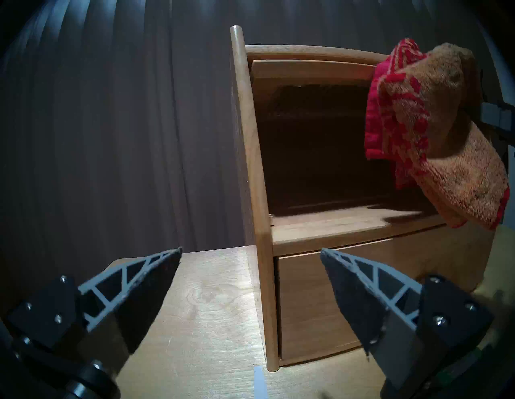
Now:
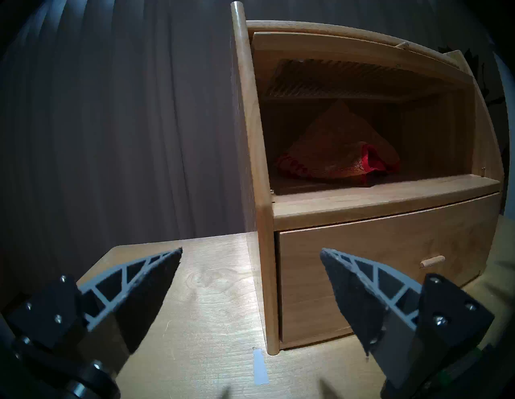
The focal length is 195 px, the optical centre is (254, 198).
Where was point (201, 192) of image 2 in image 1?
[201, 204]
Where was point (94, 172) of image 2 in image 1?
[95, 183]
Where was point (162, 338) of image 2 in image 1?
[164, 354]
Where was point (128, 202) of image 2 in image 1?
[129, 213]
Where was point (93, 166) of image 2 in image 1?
[94, 177]
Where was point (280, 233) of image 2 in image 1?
[279, 258]
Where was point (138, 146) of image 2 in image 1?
[140, 158]
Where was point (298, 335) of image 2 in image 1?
[297, 353]
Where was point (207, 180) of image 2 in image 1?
[208, 192]
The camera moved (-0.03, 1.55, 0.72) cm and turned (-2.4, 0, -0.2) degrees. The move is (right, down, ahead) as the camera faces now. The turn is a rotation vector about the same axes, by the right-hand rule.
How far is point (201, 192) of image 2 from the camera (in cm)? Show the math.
In image 1: (201, 204)
Lens distortion: small
Corrected for the turn = (201, 204) rotated by (2.4, 0, 0.2) degrees = (201, 196)
Shift in y = 196 − 192 = 4 px, too small to triangulate
Depth ≈ 103.0 cm
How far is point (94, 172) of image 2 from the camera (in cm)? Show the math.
In image 1: (95, 183)
Lens distortion: too large to triangulate
Depth ≈ 93.9 cm
